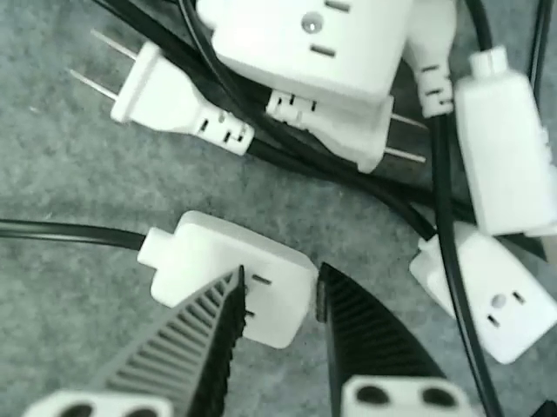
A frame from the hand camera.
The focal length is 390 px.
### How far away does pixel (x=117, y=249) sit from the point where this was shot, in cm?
approximately 12.2 centimetres

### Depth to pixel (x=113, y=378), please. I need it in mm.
approximately 79 millimetres

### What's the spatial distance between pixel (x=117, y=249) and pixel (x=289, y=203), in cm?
approximately 5.6 centimetres

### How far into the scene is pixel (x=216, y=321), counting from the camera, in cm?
approximately 9.7 centimetres

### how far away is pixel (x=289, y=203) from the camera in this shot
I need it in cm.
approximately 12.8 centimetres

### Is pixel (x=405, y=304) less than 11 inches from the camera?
yes

